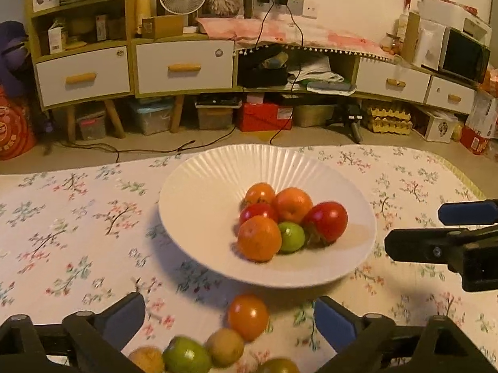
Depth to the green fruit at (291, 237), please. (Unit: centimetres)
25.8cm or so.

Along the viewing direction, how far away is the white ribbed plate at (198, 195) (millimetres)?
Roughly 306mm.

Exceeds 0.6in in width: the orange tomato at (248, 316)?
yes

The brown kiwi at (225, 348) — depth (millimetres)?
The camera is 197mm from the brown kiwi at (225, 348).

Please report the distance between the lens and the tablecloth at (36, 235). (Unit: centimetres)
Around 28.6cm.

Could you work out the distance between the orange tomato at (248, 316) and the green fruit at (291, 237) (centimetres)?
8.2cm or so.

